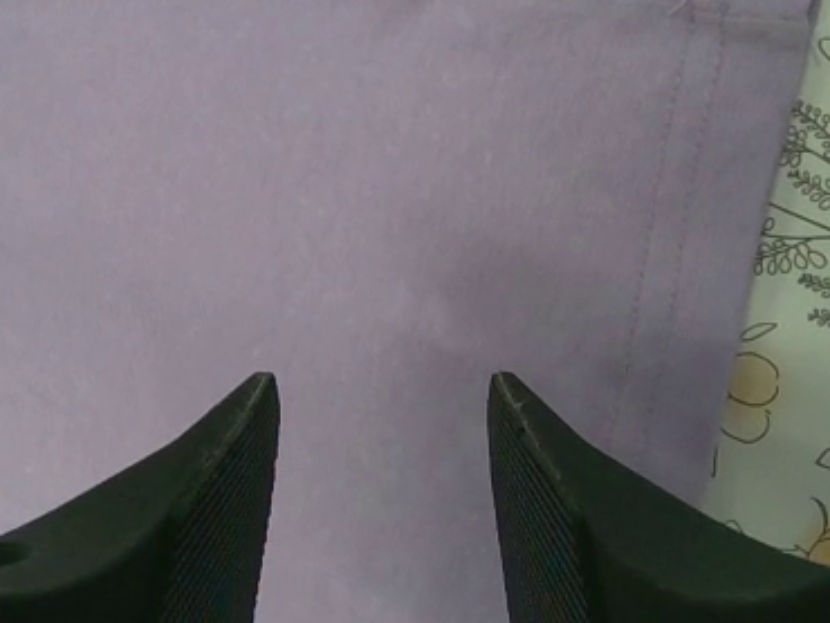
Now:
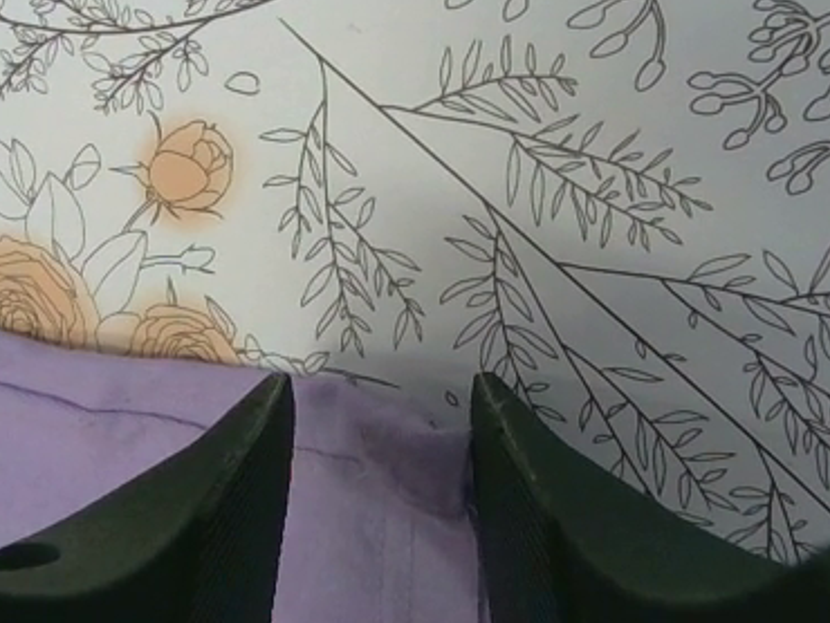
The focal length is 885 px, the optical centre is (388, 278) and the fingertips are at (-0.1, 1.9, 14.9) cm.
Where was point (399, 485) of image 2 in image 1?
[704, 26]
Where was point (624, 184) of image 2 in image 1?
out of view
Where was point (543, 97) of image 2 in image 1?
out of view
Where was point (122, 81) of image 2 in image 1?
out of view
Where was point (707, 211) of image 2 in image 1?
out of view
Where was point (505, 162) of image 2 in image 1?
out of view
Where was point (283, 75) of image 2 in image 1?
out of view
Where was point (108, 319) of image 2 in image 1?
out of view
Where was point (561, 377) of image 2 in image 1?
out of view
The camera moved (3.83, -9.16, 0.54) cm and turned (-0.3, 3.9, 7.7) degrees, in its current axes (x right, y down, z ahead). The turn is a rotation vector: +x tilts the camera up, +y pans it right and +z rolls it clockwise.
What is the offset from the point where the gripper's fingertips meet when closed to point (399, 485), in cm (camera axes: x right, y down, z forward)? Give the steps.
Same point in image 1: (704, 26)
Lens distortion: small
Without the rotation = (704, 26) rotated by (0.3, -3.9, -7.7) degrees = (602, -9)
Parallax in y = -9 − 485 = -494 px
Pixels from centre = -9 − 278 = -287 px
Depth = (focal length × move down − pixels from centre × move ahead) / parallax = (885 × (-9.16) − (-287) × 0.54) / (-494) = (-8106.6 − (-154.98)) / (-494) = -7951.62 / (-494) = 16.1 cm
Right of the camera = (x − centre x) × depth / focal length = (399 − 388) × 16.1 / 885 = 0.2 cm
Down from the camera = (y − centre y) × depth / focal length = (485 − 278) × 16.1 / 885 = 3.8 cm
Offset = (right, down, depth) − fingertips = (0.2, 3.8, 16.1) − (-0.1, 1.9, 14.9) = (0.3, 1.9, 1.2) cm
If I closed now, would that point be between the fingertips? no
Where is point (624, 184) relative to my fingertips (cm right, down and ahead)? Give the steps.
Same point in image 1: out of view, so can't triangulate
Estimated depth ≈ 13.8 cm
Right of the camera = (x − centre x) × depth / focal length = (624 − 388) × 13.8 / 885 = 3.7 cm
Down from the camera = (y − centre y) × depth / focal length = (184 − 278) × 13.8 / 885 = -1.5 cm
Offset = (right, down, depth) − fingertips = (3.7, -1.5, 13.8) − (-0.1, 1.9, 14.9) = (3.8, -3.4, -1.1) cm
If I closed now, would that point be between the fingertips? no
